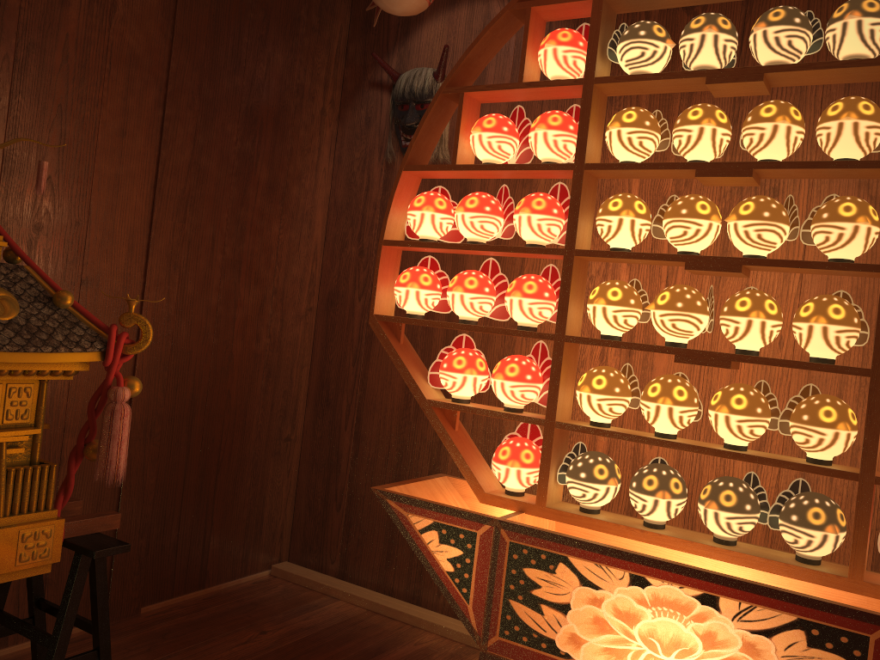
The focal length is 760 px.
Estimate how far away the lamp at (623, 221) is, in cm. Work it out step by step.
Endpoints: (624, 193), (624, 250)
Real size ~ 14.5 cm
Size in the image = 250 - 193 = 57 px
Distance = focal length * real size / size in the image = 760 * 14.5 / 57 = 193.3 cm
